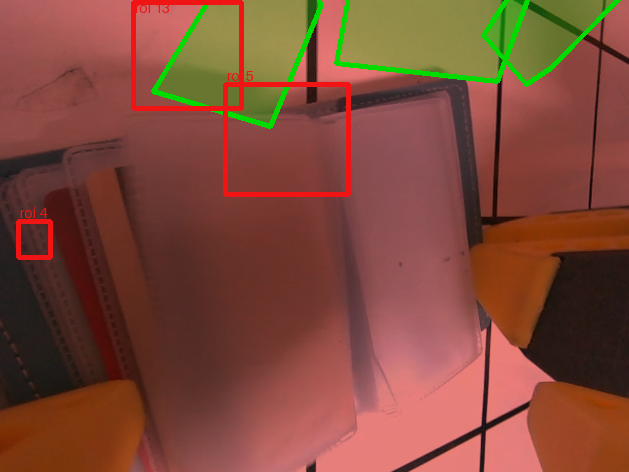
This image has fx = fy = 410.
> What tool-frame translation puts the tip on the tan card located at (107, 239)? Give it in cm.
left 5.0, up 3.5, forward 1.1
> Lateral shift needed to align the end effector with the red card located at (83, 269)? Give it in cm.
left 5.5
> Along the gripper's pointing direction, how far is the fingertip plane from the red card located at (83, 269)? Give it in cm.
0.9
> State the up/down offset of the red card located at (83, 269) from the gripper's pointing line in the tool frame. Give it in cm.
up 2.9
